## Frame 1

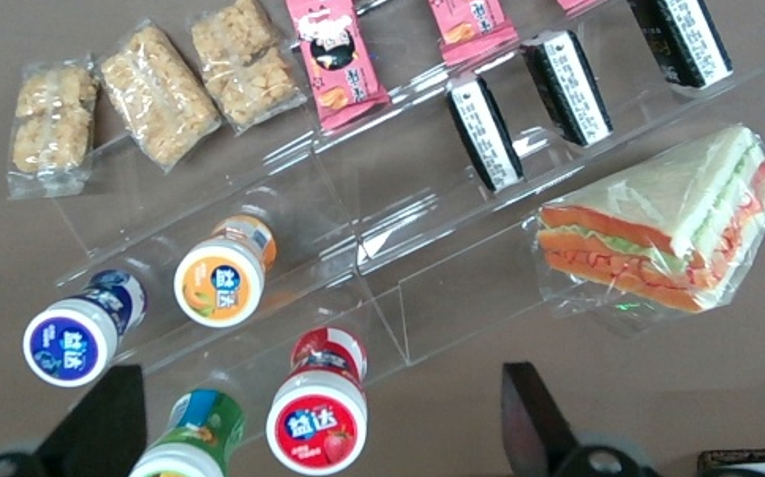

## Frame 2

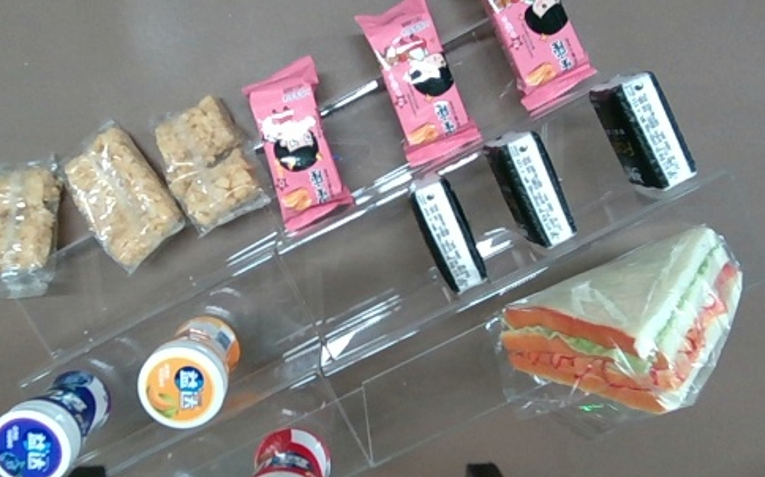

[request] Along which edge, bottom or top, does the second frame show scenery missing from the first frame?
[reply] Top.
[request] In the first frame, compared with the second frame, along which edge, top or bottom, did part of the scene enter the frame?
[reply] Bottom.
